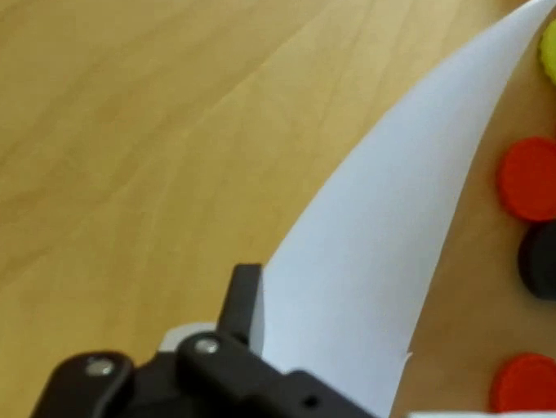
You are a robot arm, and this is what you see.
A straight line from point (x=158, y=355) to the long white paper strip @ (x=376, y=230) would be 10.2cm long.
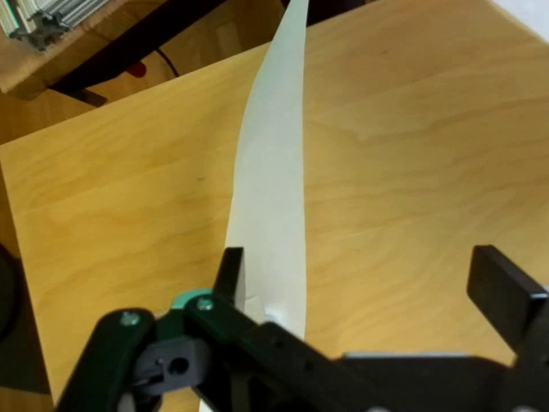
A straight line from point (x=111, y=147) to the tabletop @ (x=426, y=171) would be 24.0cm long.
